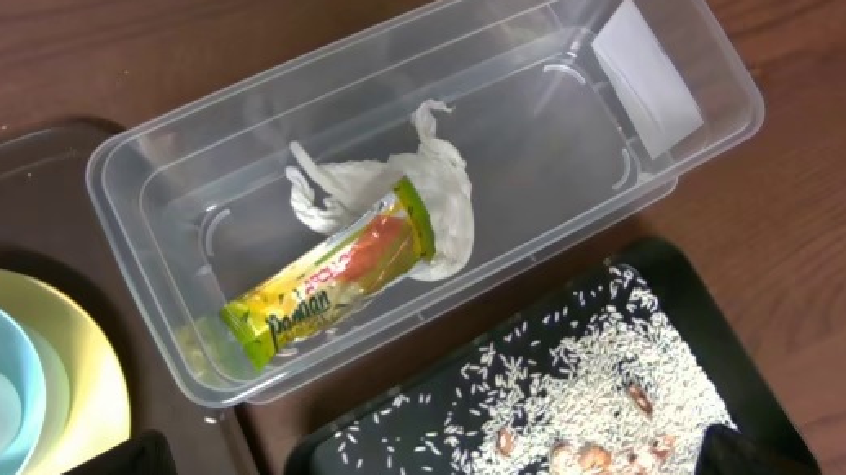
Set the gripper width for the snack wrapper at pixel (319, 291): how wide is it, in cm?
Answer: About 4.2 centimeters, judging by the image.
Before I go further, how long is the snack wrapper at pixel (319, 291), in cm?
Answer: I'd put the snack wrapper at pixel (319, 291) at 13.0 centimeters.
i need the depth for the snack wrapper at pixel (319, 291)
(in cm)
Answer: That's 30.9 centimeters.
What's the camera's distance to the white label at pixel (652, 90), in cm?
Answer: About 33.4 centimeters.
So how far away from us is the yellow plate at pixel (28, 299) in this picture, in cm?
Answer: I'd say 29.9 centimeters.
